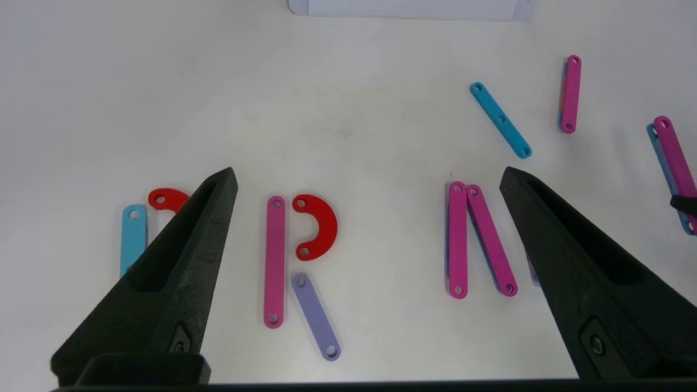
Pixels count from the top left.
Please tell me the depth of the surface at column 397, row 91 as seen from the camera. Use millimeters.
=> Close to 440 mm.
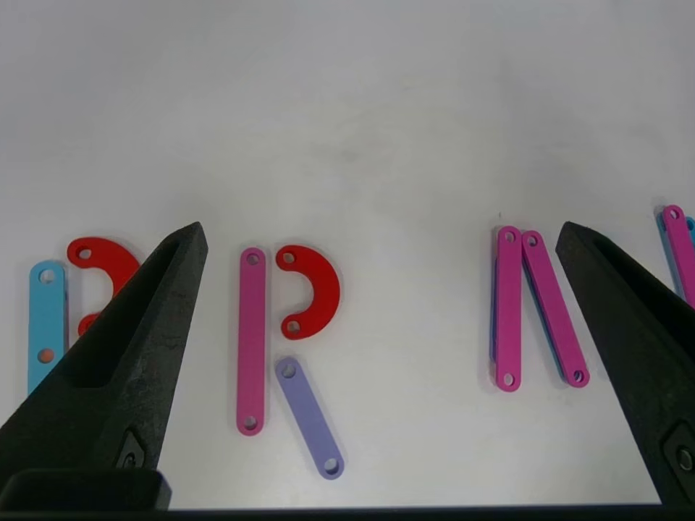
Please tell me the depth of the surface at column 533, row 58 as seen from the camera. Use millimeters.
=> Close to 439 mm.
